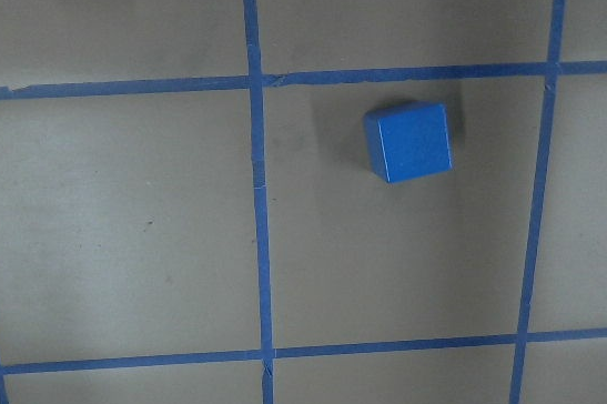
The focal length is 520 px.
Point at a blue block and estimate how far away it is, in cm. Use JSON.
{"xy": [406, 135], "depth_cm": 37.2}
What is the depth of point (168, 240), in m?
0.437
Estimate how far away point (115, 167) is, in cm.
41.7
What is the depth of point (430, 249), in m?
0.451
